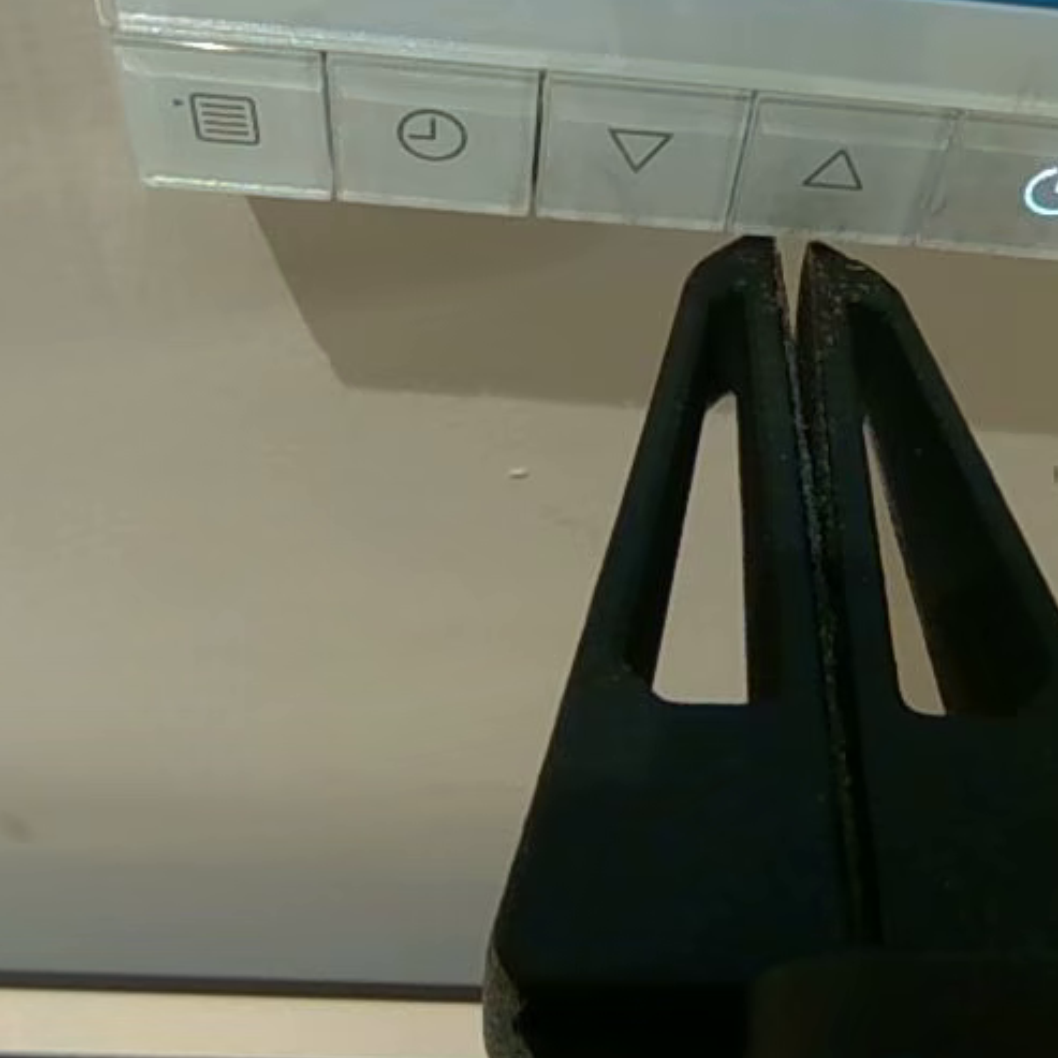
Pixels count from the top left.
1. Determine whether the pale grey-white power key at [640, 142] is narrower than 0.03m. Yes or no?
Yes
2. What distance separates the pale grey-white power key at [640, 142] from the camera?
Close to 11.1cm.
